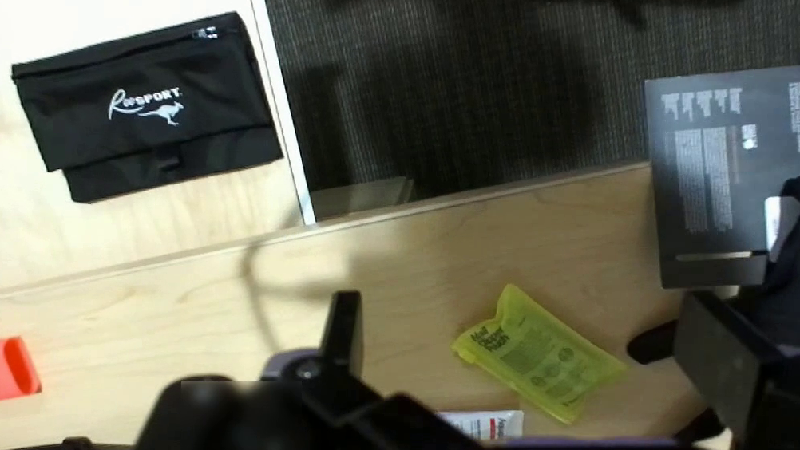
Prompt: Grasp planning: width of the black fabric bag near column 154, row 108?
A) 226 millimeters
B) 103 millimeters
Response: B)

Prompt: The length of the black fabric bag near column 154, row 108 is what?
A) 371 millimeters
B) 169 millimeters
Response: B)

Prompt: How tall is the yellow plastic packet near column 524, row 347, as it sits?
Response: 21 millimeters

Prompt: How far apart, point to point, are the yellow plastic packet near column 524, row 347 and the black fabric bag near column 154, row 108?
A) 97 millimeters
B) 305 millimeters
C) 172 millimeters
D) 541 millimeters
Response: B)

